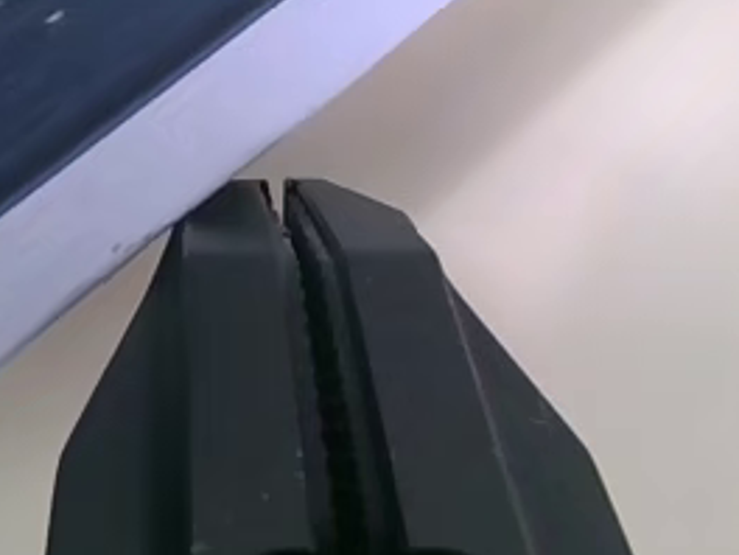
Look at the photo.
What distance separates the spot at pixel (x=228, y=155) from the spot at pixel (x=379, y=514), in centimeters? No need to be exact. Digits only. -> 3
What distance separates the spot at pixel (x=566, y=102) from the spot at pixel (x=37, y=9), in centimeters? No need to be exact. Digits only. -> 8
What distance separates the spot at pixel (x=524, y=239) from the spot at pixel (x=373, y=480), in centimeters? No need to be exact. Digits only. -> 8
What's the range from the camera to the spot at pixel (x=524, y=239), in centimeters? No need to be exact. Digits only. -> 14
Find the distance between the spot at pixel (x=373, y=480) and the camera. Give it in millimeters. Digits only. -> 66
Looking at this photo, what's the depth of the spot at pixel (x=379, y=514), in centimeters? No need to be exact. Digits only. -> 6
